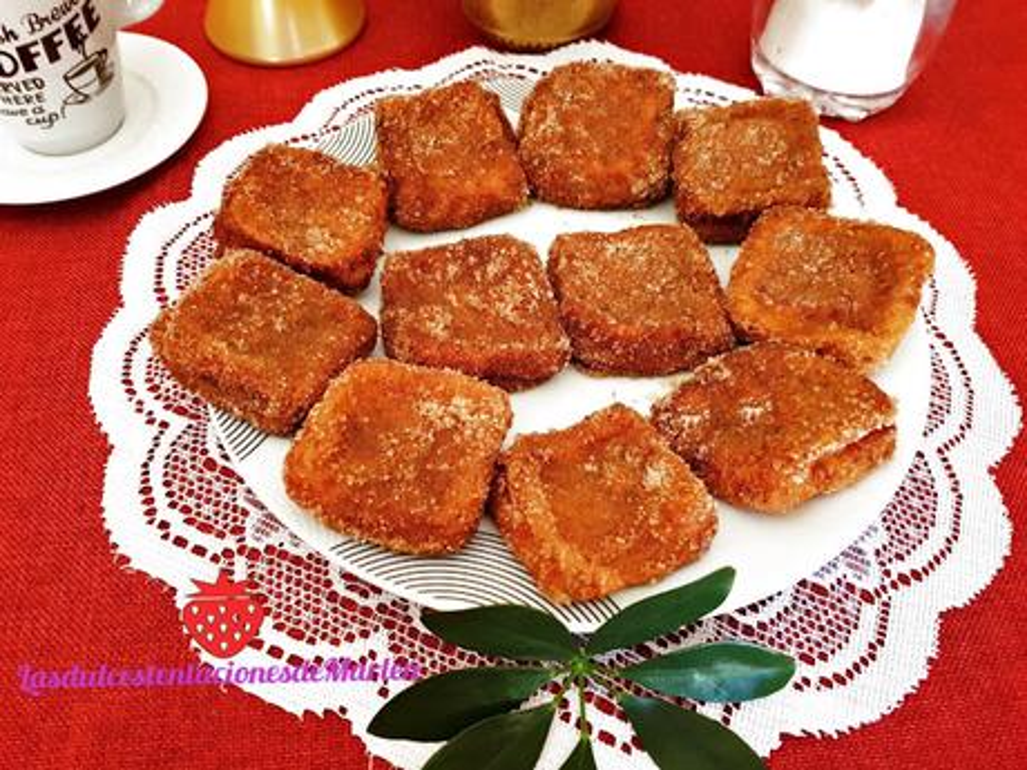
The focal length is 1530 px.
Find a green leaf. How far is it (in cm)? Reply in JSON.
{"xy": [454, 701], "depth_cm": 51.4}
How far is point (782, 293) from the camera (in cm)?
62.7
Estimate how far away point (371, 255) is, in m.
0.646
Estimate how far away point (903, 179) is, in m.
0.763
